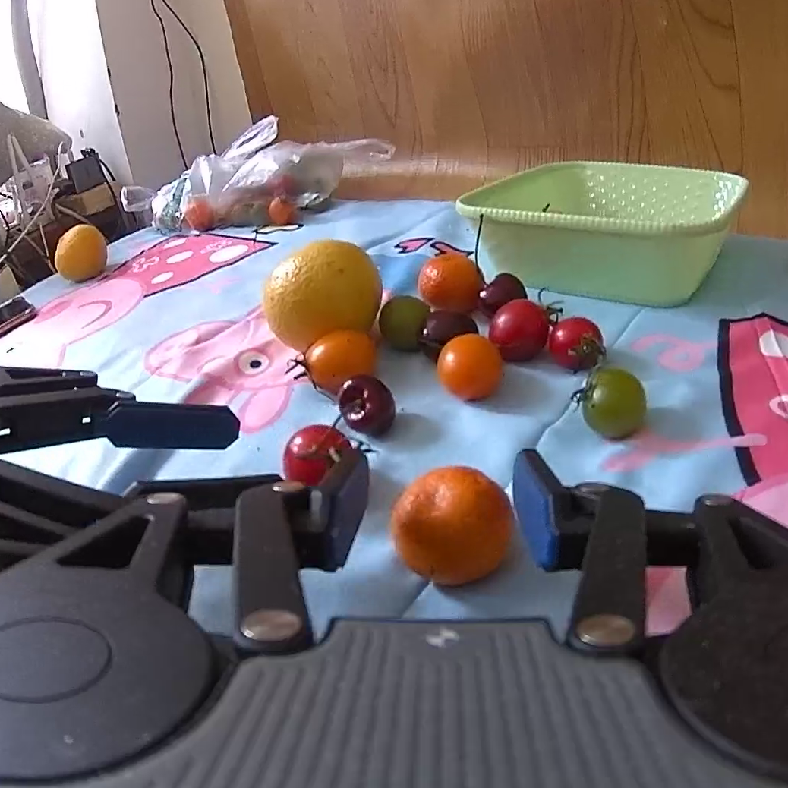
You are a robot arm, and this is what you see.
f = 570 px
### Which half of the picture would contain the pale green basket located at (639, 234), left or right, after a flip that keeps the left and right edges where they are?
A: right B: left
A: right

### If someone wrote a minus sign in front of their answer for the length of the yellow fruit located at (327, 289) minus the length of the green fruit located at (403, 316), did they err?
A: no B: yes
B: yes

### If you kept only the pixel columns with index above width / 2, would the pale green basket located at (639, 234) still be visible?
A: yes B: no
A: yes

